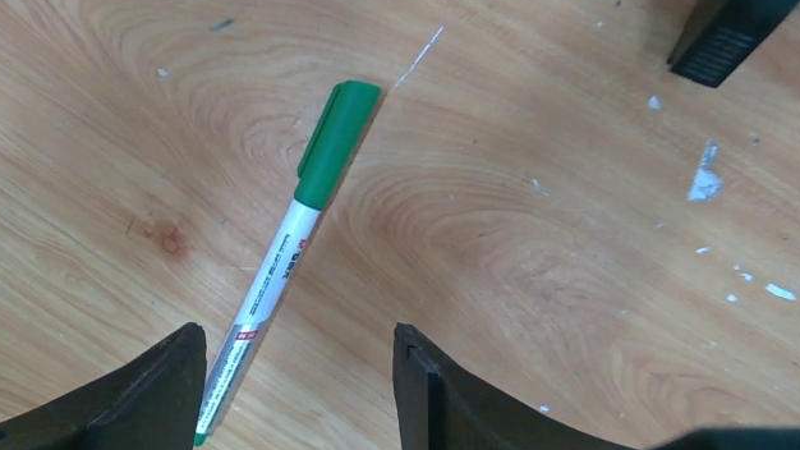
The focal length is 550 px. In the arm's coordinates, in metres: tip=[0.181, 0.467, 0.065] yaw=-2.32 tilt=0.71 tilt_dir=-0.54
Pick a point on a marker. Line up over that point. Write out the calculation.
Marker: at (350, 105)
Where the gripper would land: (326, 300)
Gap right in the image ≈ 0.009 m
Gap up in the image ≈ 0.064 m
Image right, in the arm's axes = (cos(yaw), sin(yaw)) = (cos(-2.32), sin(-2.32)) = (-0.681, -0.732)
Image up, in the arm's axes = (-sin(yaw), cos(yaw)) = (0.732, -0.681)
Move = gap right × image right + gap up × image up = 0.009 × (-0.681, -0.732) + 0.064 × (0.732, -0.681) = (0.041, -0.050) m
Target = tip + move = (0.181, 0.467) + (0.041, -0.050) = (0.222, 0.417) m
Length of the move = √(0.041² + (-0.050)²) = 0.065 m
Already lined up (within 0.02 m)? 0.065 ≥ 0.02, so no
